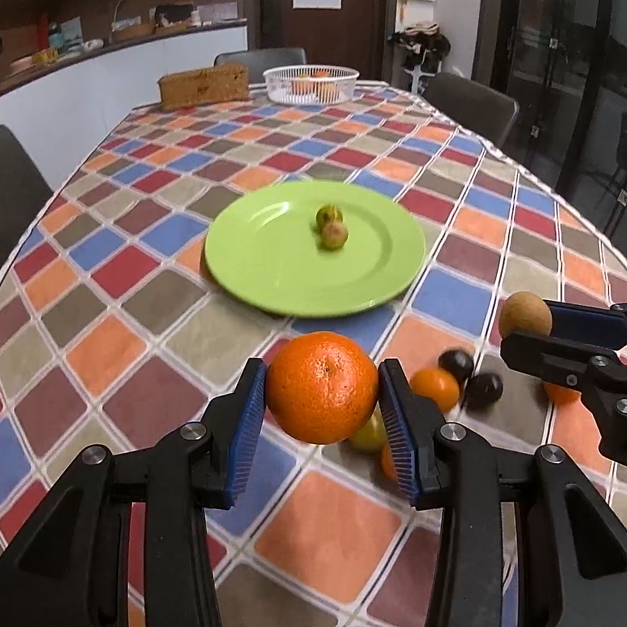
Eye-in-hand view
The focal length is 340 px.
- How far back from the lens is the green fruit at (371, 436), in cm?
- 19.1cm
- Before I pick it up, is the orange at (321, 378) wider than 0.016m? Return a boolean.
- True
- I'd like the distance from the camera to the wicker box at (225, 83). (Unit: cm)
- 80.9cm
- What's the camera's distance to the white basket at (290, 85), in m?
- 0.764m
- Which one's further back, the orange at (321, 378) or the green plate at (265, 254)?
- The green plate
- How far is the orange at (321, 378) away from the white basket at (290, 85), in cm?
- 84.6cm
